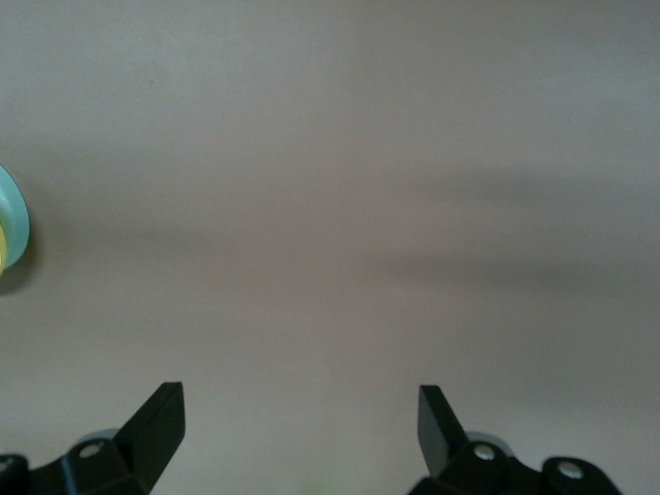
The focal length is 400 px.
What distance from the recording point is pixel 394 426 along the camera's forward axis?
22.69 inches

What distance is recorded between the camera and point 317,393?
1.858 ft

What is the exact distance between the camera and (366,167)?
450 millimetres

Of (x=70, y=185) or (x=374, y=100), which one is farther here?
(x=70, y=185)

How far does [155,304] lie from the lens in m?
0.537

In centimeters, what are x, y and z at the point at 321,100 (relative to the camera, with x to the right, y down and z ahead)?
(-1.2, -16.1, 43.0)

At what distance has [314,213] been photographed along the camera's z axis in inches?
18.66

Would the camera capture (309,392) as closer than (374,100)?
No

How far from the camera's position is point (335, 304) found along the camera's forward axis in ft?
1.689

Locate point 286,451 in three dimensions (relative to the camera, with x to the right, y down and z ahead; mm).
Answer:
(-71, 310, 609)

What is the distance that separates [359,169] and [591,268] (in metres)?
0.302

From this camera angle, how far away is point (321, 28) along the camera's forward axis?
40.7cm

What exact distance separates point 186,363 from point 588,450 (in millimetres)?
587

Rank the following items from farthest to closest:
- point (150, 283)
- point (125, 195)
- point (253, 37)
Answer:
point (150, 283), point (125, 195), point (253, 37)

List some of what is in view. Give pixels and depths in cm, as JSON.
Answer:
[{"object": "green plate", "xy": [12, 217], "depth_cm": 48.7}]

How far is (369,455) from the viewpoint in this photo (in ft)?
1.966

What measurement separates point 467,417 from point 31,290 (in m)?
0.632

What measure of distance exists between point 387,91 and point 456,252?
0.201m
